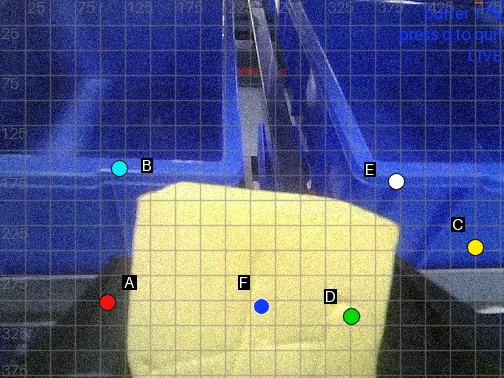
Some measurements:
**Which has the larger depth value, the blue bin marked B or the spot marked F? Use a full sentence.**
Of the blue bin marked B and the spot marked F, the one with the larger depth is the blue bin marked B.

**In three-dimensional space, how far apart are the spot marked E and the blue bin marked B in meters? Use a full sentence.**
distance from the spot marked E to the blue bin marked B is roughly 0.219 metres

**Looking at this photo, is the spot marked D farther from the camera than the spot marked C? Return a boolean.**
false

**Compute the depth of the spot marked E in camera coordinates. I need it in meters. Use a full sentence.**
From where the picture was taken, the spot marked E is about 0.319 metres away.

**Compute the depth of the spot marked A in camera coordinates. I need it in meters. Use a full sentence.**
The z-distance from the camera to the spot marked A is 0.087 metres.

